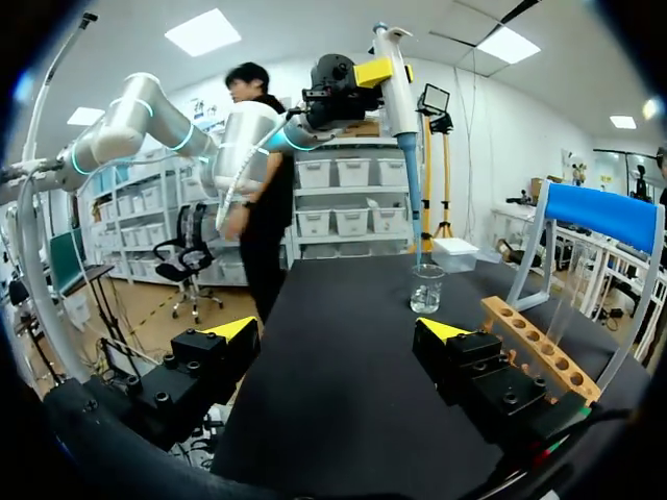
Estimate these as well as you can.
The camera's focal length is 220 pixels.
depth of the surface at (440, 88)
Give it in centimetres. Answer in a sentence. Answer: Along the camera's viewing axis, the surface at (440, 88) is 194 centimetres out.
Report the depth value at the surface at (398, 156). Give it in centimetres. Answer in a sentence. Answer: The surface at (398, 156) is at a depth of 213 centimetres.
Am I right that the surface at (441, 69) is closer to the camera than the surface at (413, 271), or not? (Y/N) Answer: N.
